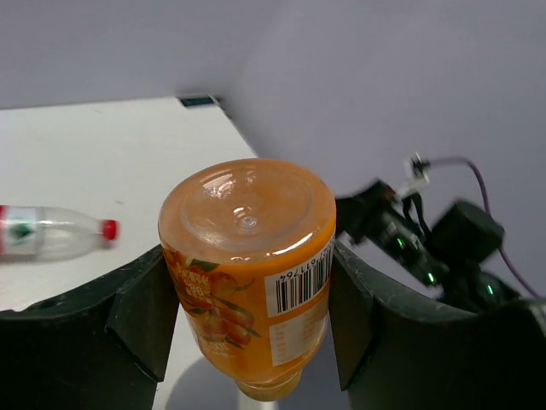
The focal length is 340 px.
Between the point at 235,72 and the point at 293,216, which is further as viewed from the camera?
the point at 235,72

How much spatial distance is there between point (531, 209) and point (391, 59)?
1.284 feet

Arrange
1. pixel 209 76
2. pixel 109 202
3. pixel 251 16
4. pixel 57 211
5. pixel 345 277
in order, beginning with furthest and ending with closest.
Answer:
pixel 209 76
pixel 251 16
pixel 109 202
pixel 57 211
pixel 345 277

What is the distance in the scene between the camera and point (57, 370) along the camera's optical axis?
0.203 feet

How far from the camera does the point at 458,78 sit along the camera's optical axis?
618 mm

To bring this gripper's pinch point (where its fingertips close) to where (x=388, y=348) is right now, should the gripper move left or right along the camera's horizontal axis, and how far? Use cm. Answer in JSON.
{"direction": "right", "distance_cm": 3.1}

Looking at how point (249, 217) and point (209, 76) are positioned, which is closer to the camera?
point (249, 217)

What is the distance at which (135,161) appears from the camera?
0.64m

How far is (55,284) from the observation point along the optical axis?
1.487 ft

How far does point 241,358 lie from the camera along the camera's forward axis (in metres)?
0.12

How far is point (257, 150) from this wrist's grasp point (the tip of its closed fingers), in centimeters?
81.3

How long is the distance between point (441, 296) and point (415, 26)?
0.51 m

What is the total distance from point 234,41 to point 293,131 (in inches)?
9.92

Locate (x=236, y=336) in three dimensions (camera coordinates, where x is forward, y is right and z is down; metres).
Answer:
(0.112, -0.010, 0.043)

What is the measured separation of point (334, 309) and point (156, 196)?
55.3 cm

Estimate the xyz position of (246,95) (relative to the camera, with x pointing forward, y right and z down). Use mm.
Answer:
(906, -53, -306)

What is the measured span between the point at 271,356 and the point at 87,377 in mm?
66

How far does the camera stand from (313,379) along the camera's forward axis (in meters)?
0.61

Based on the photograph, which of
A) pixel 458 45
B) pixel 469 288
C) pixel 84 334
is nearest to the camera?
pixel 84 334

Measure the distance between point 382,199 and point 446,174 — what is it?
0.33 meters

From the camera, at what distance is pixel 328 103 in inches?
30.74

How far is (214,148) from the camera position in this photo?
78.9 cm

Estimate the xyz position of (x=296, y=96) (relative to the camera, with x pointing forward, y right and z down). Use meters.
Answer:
(0.822, 0.074, -0.273)

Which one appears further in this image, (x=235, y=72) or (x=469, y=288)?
(x=235, y=72)

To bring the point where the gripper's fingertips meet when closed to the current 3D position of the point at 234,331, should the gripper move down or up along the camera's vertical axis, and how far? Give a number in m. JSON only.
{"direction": "down", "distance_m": 0.024}

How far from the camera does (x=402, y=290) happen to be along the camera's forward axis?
8.7cm

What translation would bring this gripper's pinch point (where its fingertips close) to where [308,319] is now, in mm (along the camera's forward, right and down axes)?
(-32, 20, 22)
